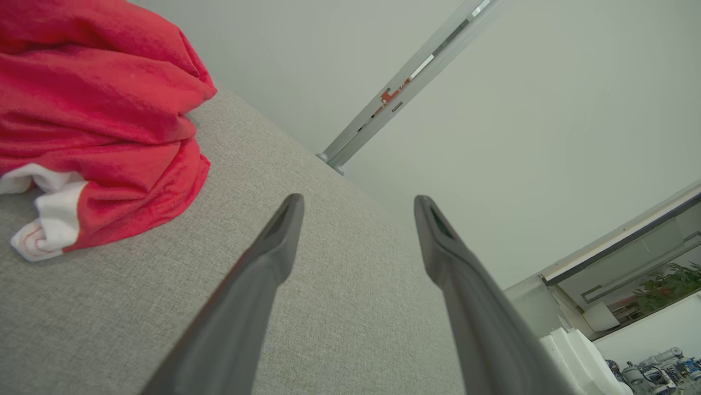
farther of the surface at column 604, row 273 and the surface at column 76, row 277	the surface at column 604, row 273
the surface at column 147, row 90 distance from viewpoint	18 cm
less depth (the surface at column 118, row 376 vs the surface at column 168, row 291)	the surface at column 118, row 376
distance camera to the surface at column 478, row 148	79 cm
point-to-point distance the surface at column 478, row 148–the surface at column 168, row 291	82 cm
